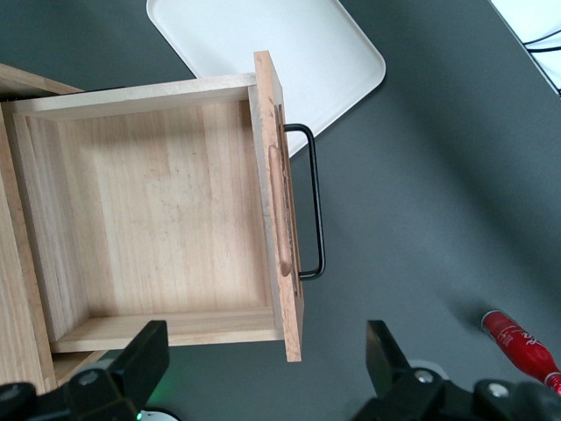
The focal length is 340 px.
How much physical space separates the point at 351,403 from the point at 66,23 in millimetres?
913

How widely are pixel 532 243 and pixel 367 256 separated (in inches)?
11.10

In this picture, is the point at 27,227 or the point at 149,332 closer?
the point at 149,332

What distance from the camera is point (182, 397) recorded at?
0.71 metres

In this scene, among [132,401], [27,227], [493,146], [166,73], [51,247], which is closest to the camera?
[132,401]

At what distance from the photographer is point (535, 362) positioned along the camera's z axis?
46.9 centimetres

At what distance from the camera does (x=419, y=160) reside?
23.01 inches

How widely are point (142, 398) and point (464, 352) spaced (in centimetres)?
66.4

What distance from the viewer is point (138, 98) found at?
1.148ft

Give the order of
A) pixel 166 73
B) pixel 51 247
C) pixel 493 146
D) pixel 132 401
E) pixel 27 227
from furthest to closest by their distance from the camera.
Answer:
1. pixel 166 73
2. pixel 493 146
3. pixel 51 247
4. pixel 27 227
5. pixel 132 401

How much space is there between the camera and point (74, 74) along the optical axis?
641mm

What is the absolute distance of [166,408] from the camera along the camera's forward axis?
0.72 metres

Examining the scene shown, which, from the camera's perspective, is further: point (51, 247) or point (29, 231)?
point (51, 247)

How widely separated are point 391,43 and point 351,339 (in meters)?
0.54

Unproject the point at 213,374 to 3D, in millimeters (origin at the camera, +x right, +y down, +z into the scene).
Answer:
(-148, 338, 693)

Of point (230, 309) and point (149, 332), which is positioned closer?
point (149, 332)

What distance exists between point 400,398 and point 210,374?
699 mm

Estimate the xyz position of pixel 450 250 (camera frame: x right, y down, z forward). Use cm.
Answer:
(29.4, 7.1, 60.0)

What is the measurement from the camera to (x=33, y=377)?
13.41 inches

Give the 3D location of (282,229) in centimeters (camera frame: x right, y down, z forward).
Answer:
(-0.3, 1.9, 34.1)

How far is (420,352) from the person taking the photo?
2.075ft

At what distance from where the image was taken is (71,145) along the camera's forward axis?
43.0 cm

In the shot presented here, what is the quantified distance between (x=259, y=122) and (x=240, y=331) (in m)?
0.23
